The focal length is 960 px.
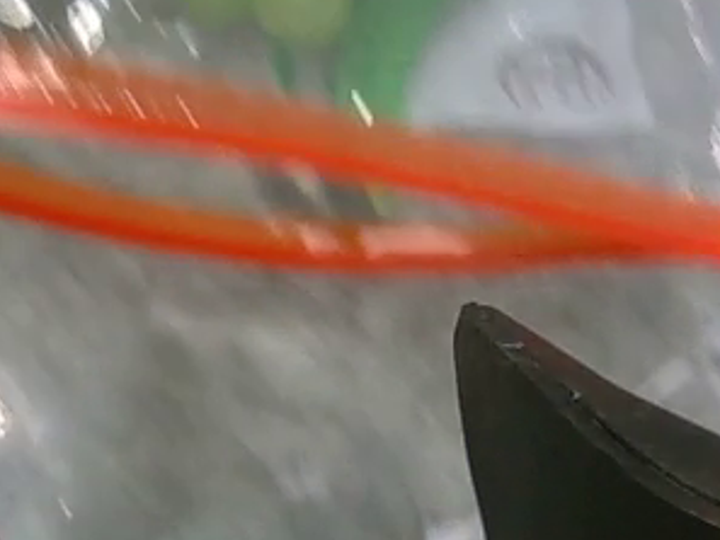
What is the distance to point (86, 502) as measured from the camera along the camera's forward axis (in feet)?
0.72

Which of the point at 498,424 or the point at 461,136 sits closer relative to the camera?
the point at 498,424

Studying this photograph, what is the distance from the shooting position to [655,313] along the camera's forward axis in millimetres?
244

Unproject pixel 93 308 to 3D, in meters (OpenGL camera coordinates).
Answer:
(-0.064, -0.009, -0.223)

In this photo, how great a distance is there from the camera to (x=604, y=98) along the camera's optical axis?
9.75 inches

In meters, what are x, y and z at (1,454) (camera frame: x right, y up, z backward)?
(-0.084, -0.043, -0.217)

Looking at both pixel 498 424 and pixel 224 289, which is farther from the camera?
pixel 224 289

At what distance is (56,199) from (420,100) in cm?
9.5

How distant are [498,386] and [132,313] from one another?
121 mm

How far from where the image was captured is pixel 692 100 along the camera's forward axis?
0.824ft

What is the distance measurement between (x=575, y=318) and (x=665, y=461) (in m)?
0.15

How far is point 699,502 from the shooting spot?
0.08 meters

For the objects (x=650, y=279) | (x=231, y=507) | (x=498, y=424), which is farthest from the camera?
(x=650, y=279)

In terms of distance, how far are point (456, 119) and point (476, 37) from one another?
0.073ft

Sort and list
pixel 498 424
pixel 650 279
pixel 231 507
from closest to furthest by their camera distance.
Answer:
pixel 498 424
pixel 231 507
pixel 650 279

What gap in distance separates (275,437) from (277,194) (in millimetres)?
58

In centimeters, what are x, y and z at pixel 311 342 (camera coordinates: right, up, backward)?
(-1.2, -1.7, -23.1)

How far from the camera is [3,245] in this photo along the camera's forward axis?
22.1cm

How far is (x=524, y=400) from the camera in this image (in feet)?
0.38

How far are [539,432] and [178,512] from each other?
0.13 meters

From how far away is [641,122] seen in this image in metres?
0.25

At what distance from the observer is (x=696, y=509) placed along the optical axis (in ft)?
0.25

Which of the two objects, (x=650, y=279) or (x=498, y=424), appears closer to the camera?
(x=498, y=424)
